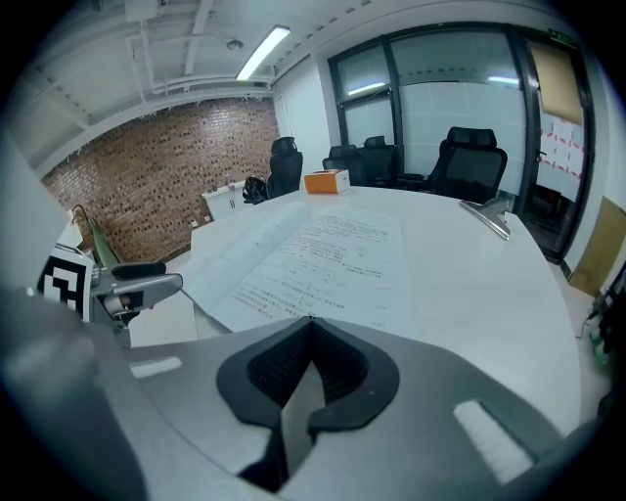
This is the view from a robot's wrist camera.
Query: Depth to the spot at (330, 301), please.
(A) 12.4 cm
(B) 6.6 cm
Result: (A) 12.4 cm
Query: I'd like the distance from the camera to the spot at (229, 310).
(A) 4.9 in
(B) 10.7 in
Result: (A) 4.9 in
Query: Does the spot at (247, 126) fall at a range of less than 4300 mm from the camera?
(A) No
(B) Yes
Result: (B) Yes
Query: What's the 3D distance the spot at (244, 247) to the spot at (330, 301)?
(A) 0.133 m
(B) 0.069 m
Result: (A) 0.133 m
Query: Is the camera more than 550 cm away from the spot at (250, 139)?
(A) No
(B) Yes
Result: (A) No
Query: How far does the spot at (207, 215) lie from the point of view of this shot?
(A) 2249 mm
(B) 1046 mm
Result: (A) 2249 mm
